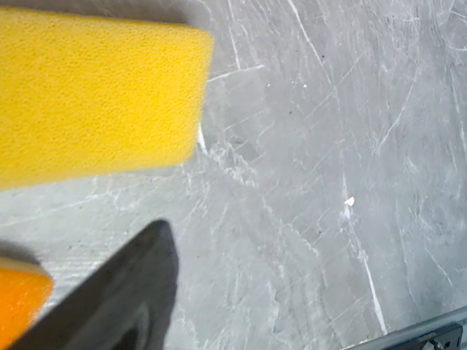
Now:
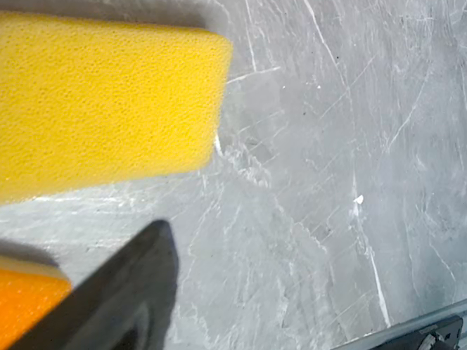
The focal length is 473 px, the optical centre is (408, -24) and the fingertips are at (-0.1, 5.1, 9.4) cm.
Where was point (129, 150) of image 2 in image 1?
[109, 142]
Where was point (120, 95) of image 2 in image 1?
[100, 87]
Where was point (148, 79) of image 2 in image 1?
[127, 72]
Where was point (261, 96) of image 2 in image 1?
[246, 94]
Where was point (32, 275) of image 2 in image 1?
[11, 271]
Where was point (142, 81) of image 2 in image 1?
[122, 73]
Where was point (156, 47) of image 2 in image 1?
[136, 39]
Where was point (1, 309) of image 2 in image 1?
out of view
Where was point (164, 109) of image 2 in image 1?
[145, 103]
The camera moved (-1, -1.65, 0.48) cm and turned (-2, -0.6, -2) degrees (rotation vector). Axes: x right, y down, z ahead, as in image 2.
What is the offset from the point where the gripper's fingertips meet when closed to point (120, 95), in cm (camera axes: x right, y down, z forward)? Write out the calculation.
Same point in image 1: (100, 87)
Lens distortion: small
Corrected for the turn = (100, 87) rotated by (2, 0.6, 2) degrees = (106, 58)
Parallax in y = 58 - 95 = -37 px
Pixels from centre = 58 - (-24) = 82 px
Depth = (focal length * move down - pixels from centre * move ahead) / parallax = (473 * (-1.65) - 82 * 0.48) / (-37) = (-780.45 - 39.36) / (-37) = -819.81 / (-37) = 22.2 cm
Right of the camera ≈ -13.5 cm
Down from the camera ≈ 5.2 cm
From the fingertips = (right, down, depth) - fingertips = (-13.5, 5.2, 22.2) - (-0.1, 5.1, 9.4) = (-13.4, 0.1, 12.8) cm
Between the fingers? no
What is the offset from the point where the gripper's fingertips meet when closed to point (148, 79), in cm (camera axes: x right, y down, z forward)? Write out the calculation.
Same point in image 1: (127, 72)
Lens distortion: small
Corrected for the turn = (127, 72) rotated by (2, 0.6, 2) degrees = (132, 45)
Parallax in y = 45 - 79 = -34 px
Pixels from centre = 45 - (-24) = 69 px
Depth = (focal length * move down - pixels from centre * move ahead) / parallax = (473 * (-1.65) - 69 * 0.48) / (-34) = (-780.45 - 33.12) / (-34) = -813.57 / (-34) = 23.9 cm
Right of the camera ≈ -13.1 cm
Down from the camera ≈ 4.9 cm
From the fingertips = (right, down, depth) - fingertips = (-13.1, 4.9, 23.9) - (-0.1, 5.1, 9.4) = (-13.0, -0.2, 14.5) cm
Between the fingers? no
